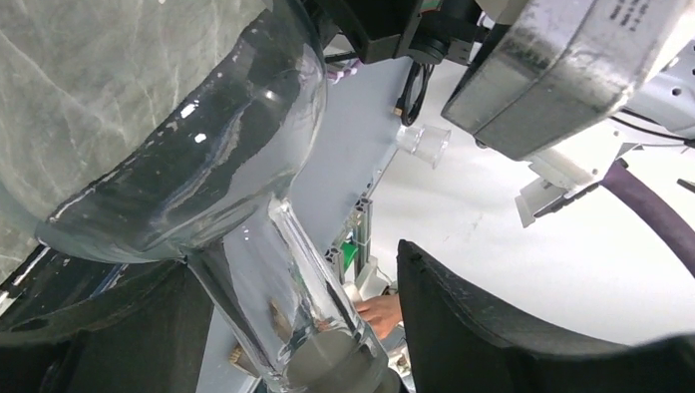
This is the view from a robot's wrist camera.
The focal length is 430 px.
Input: What distance separates point (192,326) from the camera, in inches?
Output: Estimated at 5 inches.
Input: depth of point (479,273)
(in inches)
Output: Around 77 inches.
Input: Camera distance of point (409,250), in inches?
Output: Estimated at 5 inches.
Input: In three-dimensional space, how far apart are point (409,250) and point (566,87), in inches?
Output: About 3 inches, straight-line.
Input: Can you tell if point (566,87) is more than 5 inches away from the camera? Reply YES or NO.
Output: NO
Input: How much farther off is point (577,304) than point (489,118), in inches?
Output: Just about 64 inches.
